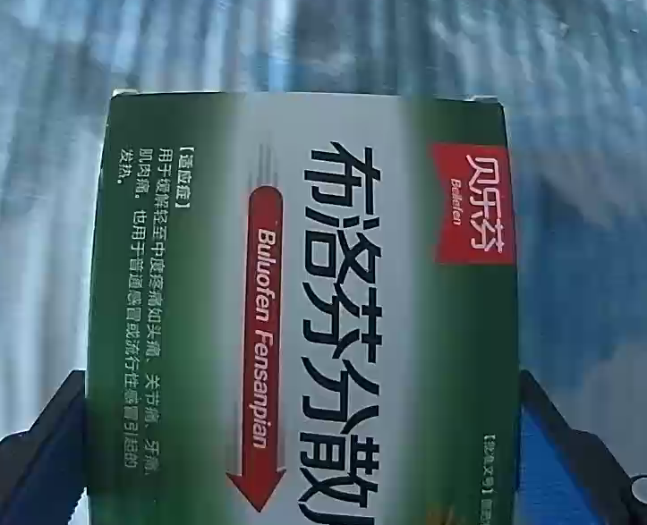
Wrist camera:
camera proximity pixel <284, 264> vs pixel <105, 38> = Pixel <284, 264>
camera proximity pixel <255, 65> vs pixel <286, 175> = Pixel <286, 175>
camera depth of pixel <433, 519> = 9.2 cm
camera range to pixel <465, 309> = 10.0 cm
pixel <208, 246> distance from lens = 10.1 cm
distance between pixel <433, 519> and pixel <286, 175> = 7.0 cm
